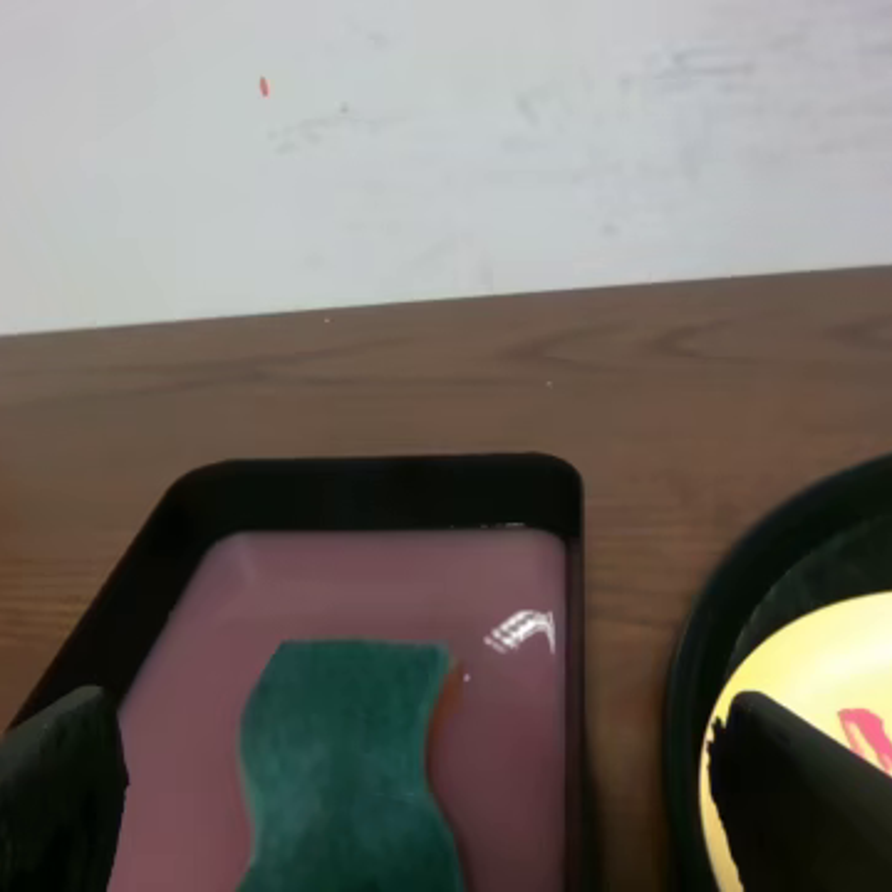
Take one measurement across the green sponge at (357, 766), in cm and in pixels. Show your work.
Real size ≈ 5.9 cm
Endpoints: (241, 768), (425, 765)
Size in pixels = √((425 − 241)² + (768 − 765)²) = 184 px
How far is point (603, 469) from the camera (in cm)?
40.7
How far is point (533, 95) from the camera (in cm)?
52.2
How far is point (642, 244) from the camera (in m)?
0.568
